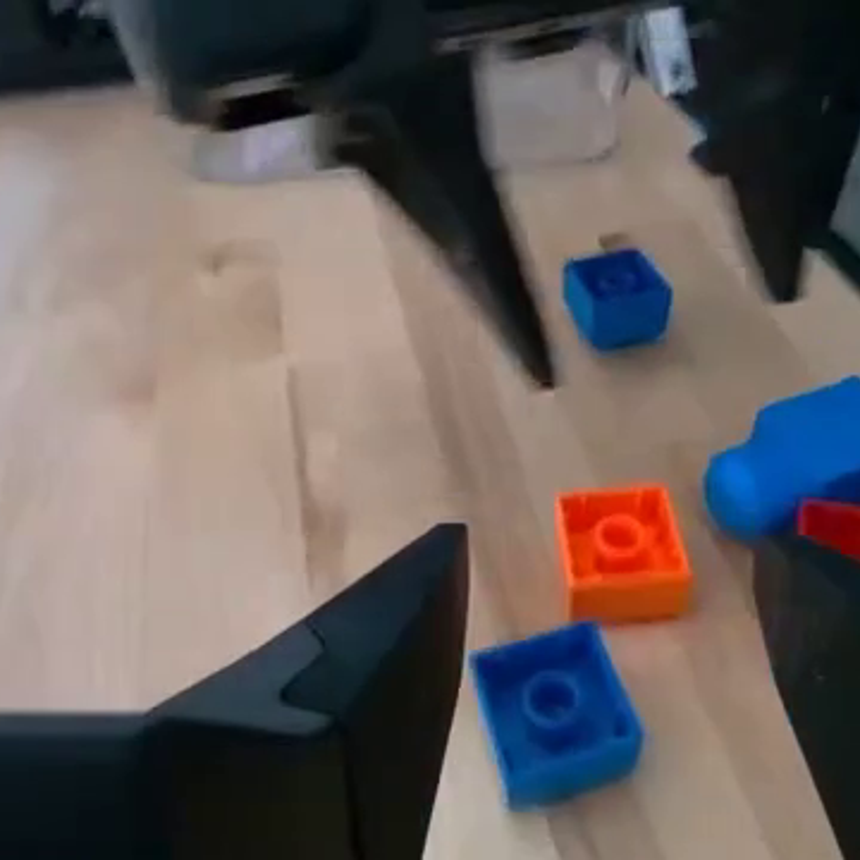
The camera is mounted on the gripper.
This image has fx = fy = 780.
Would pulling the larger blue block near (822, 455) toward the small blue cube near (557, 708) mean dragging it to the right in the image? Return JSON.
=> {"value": "no"}
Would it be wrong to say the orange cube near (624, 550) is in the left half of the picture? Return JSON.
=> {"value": "yes"}
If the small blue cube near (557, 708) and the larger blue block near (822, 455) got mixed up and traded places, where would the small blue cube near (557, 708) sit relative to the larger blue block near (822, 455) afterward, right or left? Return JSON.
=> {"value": "right"}
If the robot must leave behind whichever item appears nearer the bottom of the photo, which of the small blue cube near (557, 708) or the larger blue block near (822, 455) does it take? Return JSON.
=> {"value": "the larger blue block"}
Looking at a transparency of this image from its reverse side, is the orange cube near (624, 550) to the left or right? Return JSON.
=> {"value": "left"}
